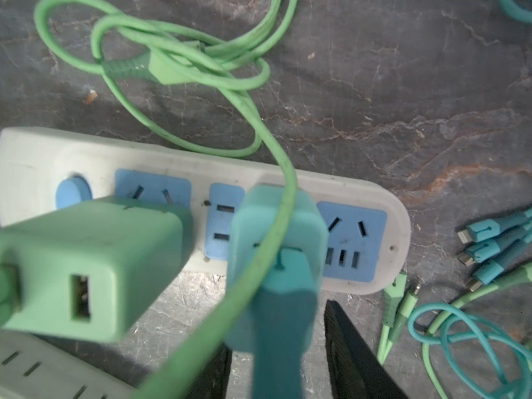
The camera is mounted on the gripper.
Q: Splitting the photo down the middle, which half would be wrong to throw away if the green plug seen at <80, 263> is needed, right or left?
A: left
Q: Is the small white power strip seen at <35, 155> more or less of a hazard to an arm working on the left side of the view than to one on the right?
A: more
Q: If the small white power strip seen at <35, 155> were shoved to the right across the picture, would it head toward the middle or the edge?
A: the middle
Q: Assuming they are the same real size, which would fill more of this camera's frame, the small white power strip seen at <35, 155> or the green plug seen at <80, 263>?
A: the green plug
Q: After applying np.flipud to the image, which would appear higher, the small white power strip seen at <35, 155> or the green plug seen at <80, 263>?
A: the green plug
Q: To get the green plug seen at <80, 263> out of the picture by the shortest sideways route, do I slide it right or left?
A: left
